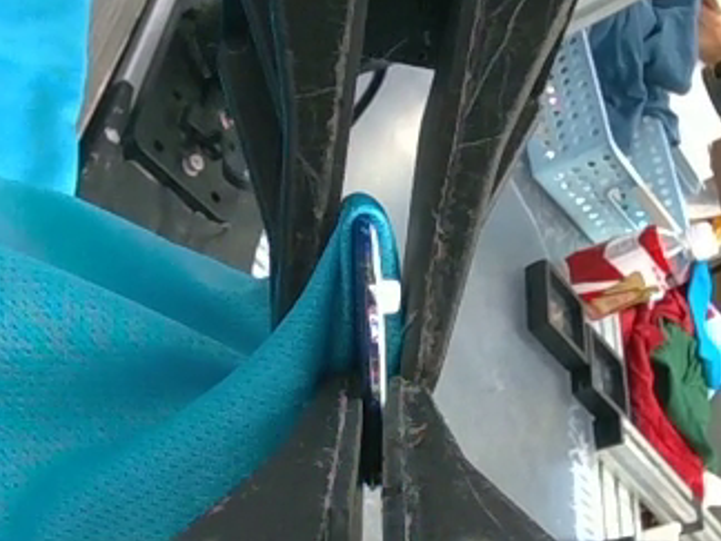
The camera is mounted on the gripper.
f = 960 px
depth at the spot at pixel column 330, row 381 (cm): 13.5
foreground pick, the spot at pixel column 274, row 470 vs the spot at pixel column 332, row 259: spot at pixel column 274, row 470
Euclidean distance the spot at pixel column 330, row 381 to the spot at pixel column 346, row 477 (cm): 3.6
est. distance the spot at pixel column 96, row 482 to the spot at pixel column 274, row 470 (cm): 5.7
